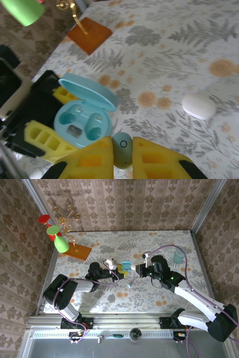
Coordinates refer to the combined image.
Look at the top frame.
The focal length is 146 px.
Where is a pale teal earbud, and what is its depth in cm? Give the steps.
Pixel: (122, 148)
Edges: (121, 132), (124, 169)
Span in the image = √((124 - 121)² + (169 - 132)²) = 37 px
True span ≈ 2.2 cm
Depth = focal length × true span / span in the image = 146 × 2.2 / 37 = 8.7 cm
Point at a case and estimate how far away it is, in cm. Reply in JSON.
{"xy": [83, 120], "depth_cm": 13.5}
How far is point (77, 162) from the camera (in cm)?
6.4
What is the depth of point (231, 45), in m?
0.324
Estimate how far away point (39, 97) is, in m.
0.174
